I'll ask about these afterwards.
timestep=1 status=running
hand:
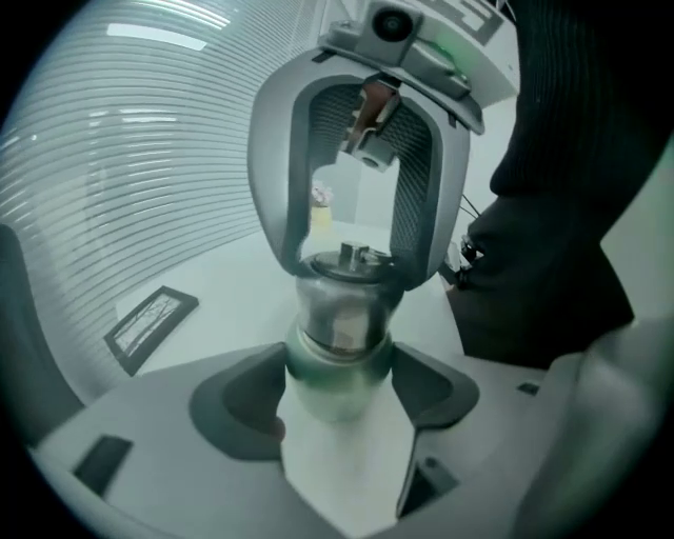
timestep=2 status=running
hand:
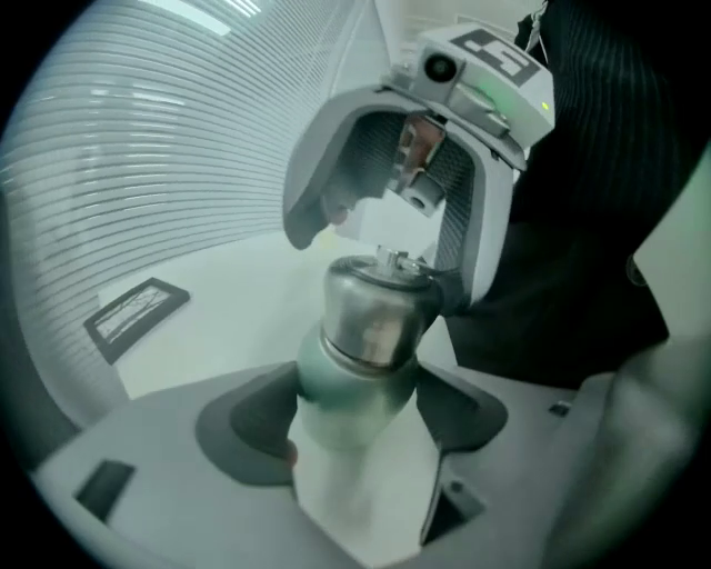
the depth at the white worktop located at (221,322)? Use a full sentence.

The white worktop located at (221,322) lies at roughly 185 mm from the camera.

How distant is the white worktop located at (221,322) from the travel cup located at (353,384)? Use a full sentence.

Measured in 3D, the distance from the travel cup located at (353,384) to the white worktop located at (221,322) is 215 mm.

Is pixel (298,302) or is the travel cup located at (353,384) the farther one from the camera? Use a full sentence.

Seen from the camera, of pixel (298,302) and the travel cup located at (353,384) the further one is pixel (298,302).

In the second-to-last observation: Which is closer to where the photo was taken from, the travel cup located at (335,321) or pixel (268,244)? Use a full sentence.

Out of the travel cup located at (335,321) and pixel (268,244), closest to the camera is the travel cup located at (335,321).

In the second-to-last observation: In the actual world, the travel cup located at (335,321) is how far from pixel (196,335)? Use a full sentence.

The straight-line distance between the travel cup located at (335,321) and pixel (196,335) is 239 mm.

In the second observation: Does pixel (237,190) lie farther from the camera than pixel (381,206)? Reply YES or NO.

NO

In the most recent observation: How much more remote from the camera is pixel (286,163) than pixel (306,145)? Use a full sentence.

The distance from the camera to pixel (286,163) minus the distance to pixel (306,145) comes out to 469 mm.

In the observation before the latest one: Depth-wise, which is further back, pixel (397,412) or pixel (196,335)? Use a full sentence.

Ranking pixel (397,412) and pixel (196,335) by depth, the farther comes out as pixel (196,335).

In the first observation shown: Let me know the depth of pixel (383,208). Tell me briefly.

In camera coordinates, pixel (383,208) has a depth of 1312 mm.

